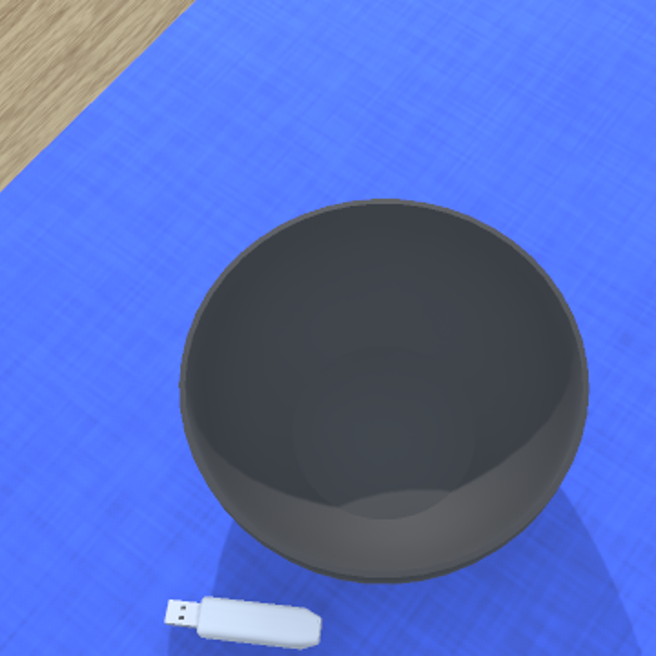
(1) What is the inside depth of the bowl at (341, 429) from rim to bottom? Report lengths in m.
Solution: 0.054
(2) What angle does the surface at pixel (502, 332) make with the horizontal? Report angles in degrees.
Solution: 52
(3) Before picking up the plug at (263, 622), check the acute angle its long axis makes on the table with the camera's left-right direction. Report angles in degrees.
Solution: 8
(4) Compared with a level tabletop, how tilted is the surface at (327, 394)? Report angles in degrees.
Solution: 0
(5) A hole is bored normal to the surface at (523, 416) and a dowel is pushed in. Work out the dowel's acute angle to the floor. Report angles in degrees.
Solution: 44
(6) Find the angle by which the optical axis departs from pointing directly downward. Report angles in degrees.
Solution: 25
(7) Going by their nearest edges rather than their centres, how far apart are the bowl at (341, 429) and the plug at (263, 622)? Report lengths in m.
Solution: 0.021
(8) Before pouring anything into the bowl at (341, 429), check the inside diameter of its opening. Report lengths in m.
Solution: 0.133
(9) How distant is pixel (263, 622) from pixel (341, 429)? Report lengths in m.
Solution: 0.078
